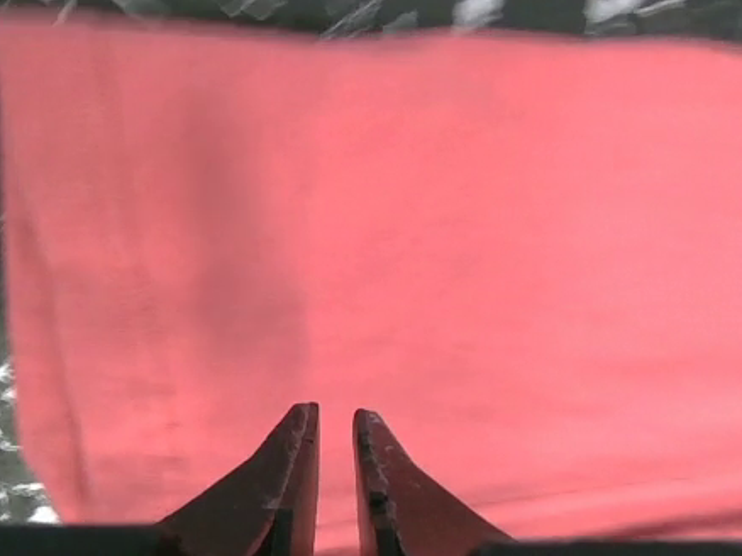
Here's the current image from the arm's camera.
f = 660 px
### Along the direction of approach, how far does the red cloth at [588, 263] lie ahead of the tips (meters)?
0.066 meters.

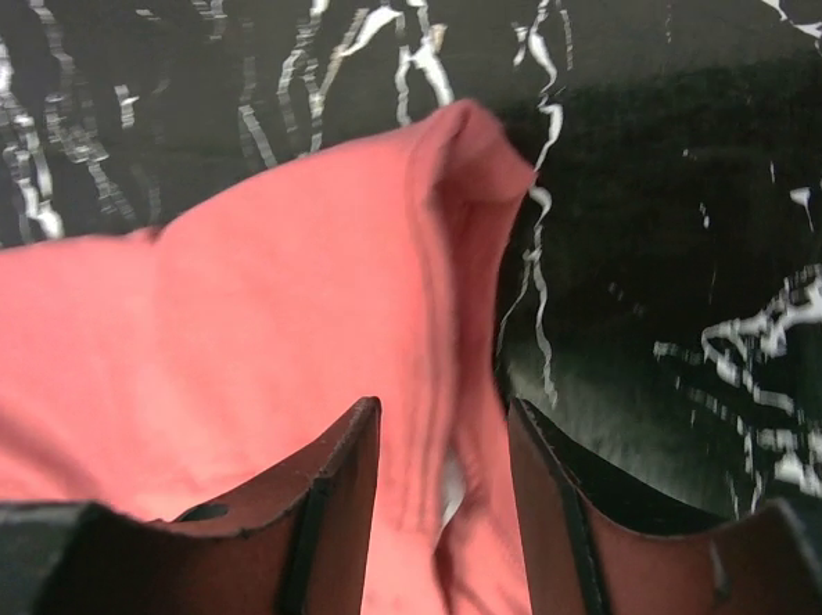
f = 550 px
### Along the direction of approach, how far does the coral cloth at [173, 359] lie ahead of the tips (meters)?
0.056 meters.

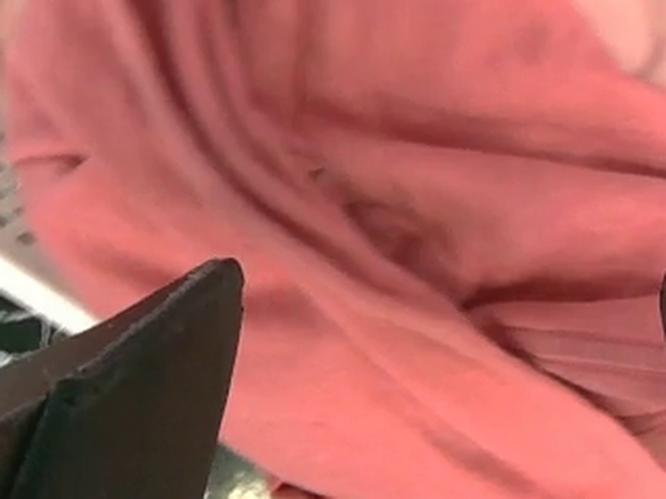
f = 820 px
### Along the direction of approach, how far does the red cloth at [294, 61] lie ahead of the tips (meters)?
0.070 meters.

